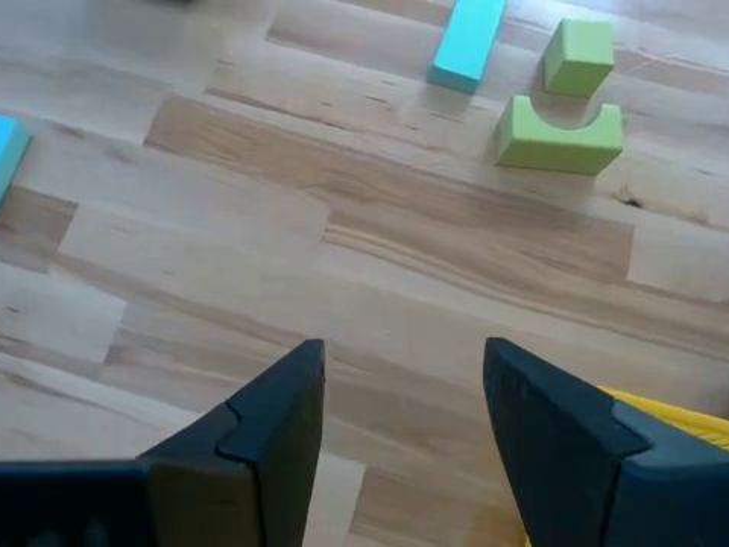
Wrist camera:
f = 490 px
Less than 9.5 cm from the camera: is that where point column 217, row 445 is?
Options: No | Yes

Yes

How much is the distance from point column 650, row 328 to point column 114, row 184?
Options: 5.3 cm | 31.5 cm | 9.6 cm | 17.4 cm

31.5 cm

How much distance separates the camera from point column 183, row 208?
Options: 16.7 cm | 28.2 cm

28.2 cm

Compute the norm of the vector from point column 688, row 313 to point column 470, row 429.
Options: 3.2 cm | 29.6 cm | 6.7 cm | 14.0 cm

14.0 cm

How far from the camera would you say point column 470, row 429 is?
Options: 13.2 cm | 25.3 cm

25.3 cm

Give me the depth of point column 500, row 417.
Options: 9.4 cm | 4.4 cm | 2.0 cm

9.4 cm

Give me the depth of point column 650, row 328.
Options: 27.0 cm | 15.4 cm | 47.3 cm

27.0 cm

